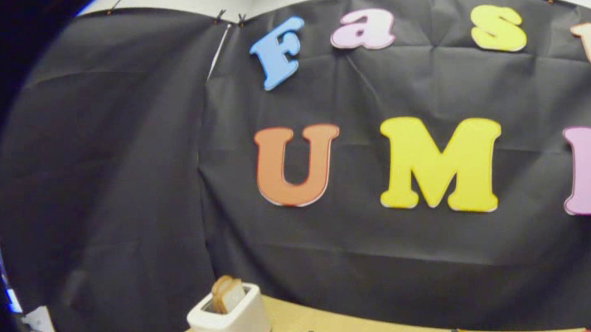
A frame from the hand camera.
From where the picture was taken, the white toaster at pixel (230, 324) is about 40.8 centimetres away.
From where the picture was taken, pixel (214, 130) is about 106.7 centimetres away.
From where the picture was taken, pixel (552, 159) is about 48.5 centimetres away.
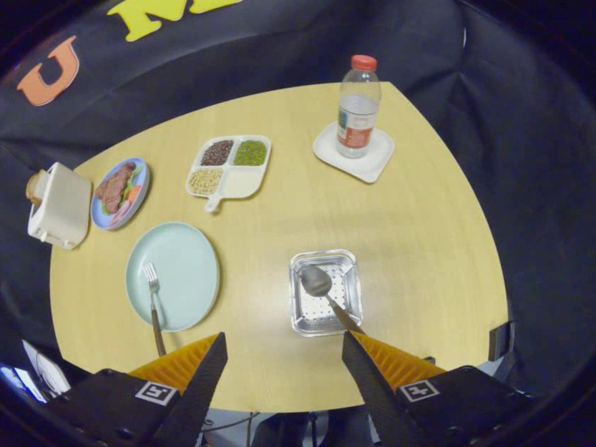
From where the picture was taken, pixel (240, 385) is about 26.5 centimetres away.
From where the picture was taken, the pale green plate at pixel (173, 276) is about 34.6 centimetres away.
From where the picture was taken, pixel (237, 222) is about 38.3 centimetres away.
